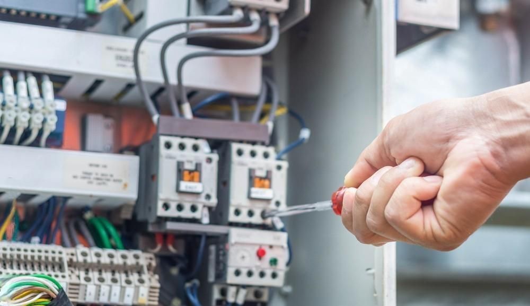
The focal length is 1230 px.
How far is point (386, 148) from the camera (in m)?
0.972
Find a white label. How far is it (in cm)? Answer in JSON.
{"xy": [96, 174], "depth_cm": 122.9}
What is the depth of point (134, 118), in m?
1.363
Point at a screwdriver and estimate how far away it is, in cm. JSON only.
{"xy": [312, 206], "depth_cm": 114.8}
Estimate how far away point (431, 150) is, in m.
0.924
